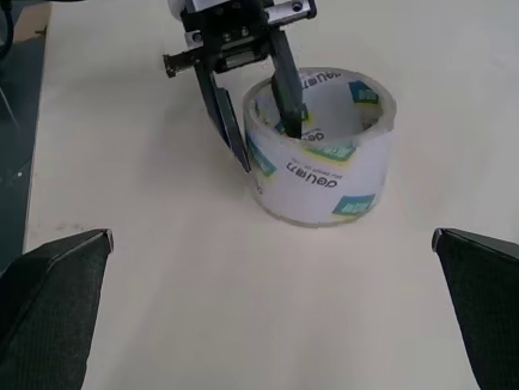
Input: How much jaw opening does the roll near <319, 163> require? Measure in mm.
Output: 78
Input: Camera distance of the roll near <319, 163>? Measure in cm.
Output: 25
